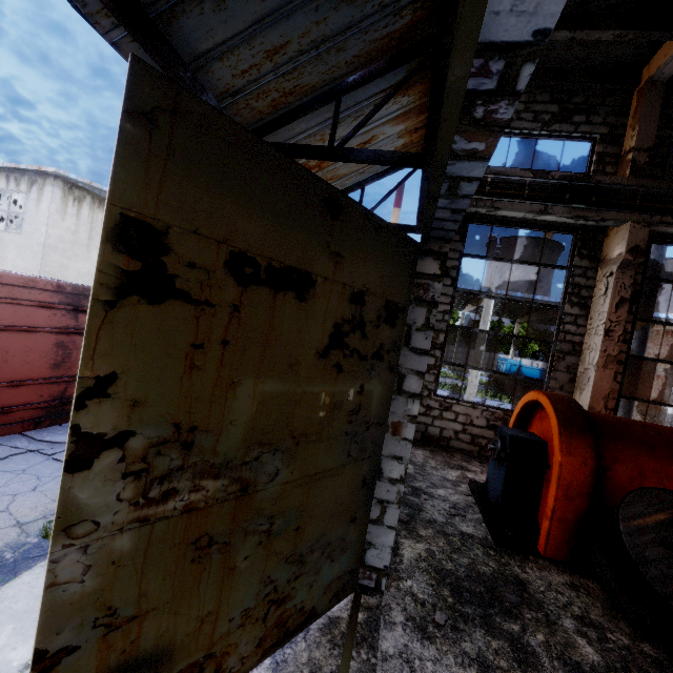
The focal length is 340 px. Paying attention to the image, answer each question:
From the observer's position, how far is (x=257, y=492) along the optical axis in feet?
8.00

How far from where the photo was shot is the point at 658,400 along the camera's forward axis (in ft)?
84.8

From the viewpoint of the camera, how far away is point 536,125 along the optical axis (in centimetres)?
917

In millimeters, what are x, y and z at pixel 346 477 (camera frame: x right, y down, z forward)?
(96, 1363, 3242)

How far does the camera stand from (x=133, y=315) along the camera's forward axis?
167cm

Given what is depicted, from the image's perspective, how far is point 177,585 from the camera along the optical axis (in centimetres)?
208

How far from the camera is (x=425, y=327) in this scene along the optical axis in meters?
3.59

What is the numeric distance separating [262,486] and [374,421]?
1.39 m

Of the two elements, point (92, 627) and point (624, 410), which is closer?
point (92, 627)

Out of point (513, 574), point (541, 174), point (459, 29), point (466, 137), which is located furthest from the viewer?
point (541, 174)

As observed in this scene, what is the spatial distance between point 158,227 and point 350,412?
2170mm

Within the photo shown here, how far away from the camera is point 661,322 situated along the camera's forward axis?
337 inches

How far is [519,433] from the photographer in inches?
235

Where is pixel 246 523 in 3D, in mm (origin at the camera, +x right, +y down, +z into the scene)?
(-644, 1337, 2410)

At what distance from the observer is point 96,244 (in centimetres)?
1858

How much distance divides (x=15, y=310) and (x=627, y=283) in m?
13.0

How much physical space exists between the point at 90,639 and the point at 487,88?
325 centimetres

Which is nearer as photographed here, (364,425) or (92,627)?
(92,627)

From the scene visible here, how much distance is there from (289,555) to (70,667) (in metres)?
1.47

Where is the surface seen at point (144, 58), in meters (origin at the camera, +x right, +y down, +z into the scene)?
(-1.02, -1.47, 1.78)

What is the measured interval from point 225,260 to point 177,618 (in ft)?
7.39

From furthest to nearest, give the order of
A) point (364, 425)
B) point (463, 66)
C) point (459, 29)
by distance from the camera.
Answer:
1. point (364, 425)
2. point (463, 66)
3. point (459, 29)

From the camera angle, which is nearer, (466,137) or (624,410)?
(466,137)
